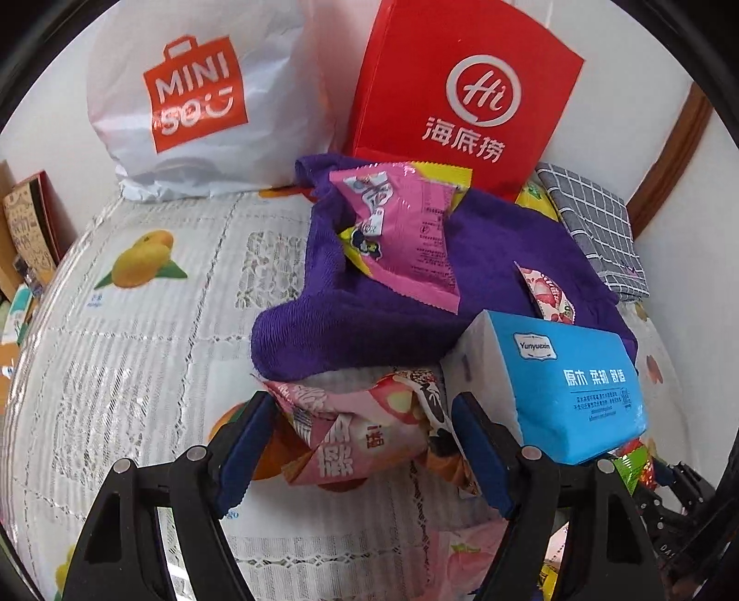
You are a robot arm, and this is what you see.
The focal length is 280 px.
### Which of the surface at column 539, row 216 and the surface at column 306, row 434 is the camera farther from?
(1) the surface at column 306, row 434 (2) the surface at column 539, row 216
(2)

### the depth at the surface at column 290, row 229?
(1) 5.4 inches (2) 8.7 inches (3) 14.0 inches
(2)

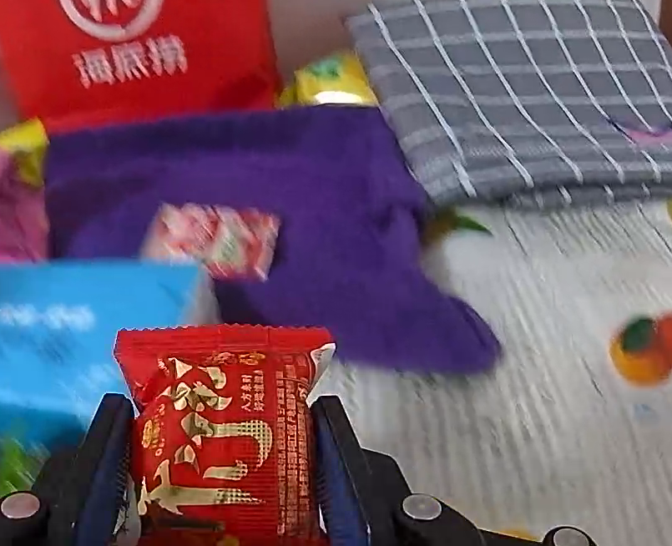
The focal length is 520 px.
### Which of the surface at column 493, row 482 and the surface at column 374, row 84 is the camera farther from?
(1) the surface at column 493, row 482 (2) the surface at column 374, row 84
(2)

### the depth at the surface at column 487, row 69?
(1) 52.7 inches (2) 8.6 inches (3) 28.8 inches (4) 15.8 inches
(4)

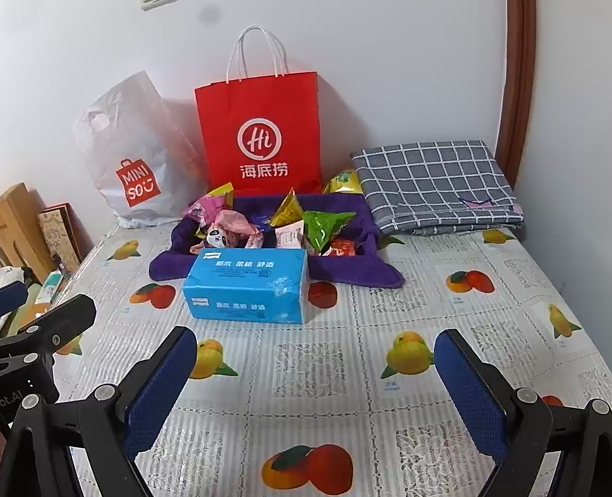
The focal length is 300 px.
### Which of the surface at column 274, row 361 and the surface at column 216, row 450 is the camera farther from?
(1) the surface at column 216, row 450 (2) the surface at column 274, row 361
(2)

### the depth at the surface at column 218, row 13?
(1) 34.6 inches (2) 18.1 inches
(2)

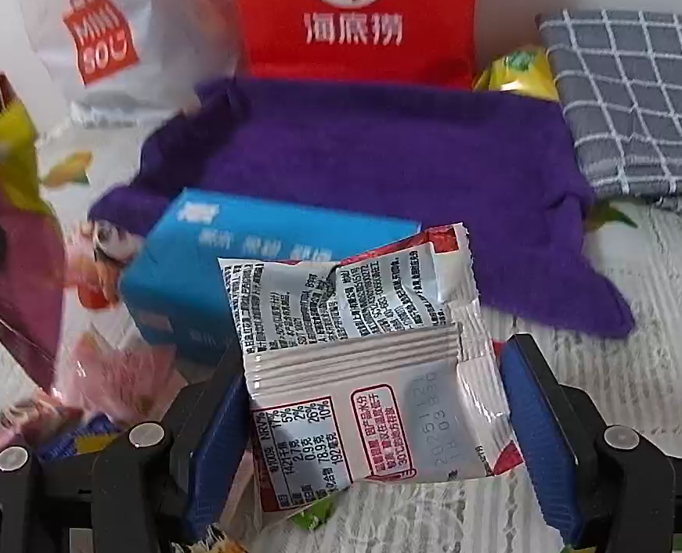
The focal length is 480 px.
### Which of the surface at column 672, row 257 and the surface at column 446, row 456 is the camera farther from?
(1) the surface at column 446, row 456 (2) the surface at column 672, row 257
(2)

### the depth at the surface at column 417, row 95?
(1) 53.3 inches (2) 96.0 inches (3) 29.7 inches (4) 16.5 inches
(4)

